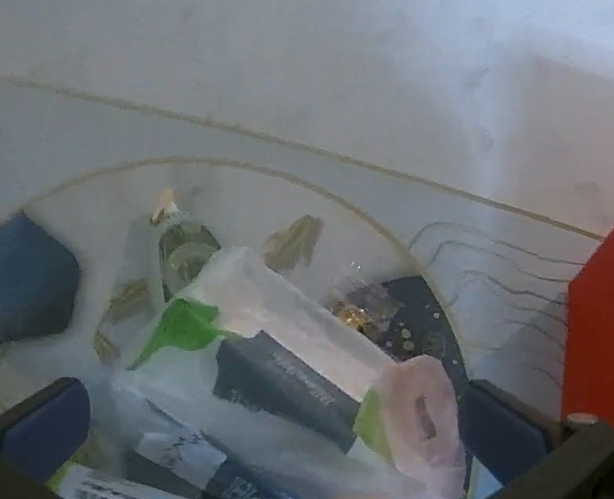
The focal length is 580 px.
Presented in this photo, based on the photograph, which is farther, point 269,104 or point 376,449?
point 269,104

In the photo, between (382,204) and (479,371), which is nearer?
(479,371)

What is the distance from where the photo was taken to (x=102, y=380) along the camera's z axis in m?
0.201

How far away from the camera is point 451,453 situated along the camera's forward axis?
171mm

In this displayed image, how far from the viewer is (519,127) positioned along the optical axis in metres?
0.298

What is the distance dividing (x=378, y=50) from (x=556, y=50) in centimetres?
12.9

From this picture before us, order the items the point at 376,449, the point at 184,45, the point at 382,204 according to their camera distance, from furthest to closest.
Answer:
the point at 184,45 > the point at 382,204 > the point at 376,449

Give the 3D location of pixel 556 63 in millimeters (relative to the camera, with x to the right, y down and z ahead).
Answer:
(163, -120, 335)

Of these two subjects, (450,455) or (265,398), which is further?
(450,455)

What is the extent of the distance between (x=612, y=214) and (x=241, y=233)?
7.51 inches

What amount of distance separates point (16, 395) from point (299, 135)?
0.574ft

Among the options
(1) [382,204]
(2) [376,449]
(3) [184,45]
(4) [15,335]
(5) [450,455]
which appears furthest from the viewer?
(3) [184,45]

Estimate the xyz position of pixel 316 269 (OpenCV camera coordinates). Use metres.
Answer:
(0.004, 0.008, 0.236)

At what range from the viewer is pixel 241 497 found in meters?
0.166

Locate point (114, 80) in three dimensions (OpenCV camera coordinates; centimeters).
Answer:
(-10.4, -9.1, 29.0)

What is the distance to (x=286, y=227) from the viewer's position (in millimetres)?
246

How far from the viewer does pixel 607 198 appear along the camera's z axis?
277 millimetres

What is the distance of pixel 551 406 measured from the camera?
0.210m

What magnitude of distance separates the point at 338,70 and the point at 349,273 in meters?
0.130

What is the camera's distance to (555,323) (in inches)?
9.14

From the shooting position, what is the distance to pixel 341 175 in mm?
266

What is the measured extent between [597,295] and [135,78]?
9.84 inches

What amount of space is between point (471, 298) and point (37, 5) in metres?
0.321
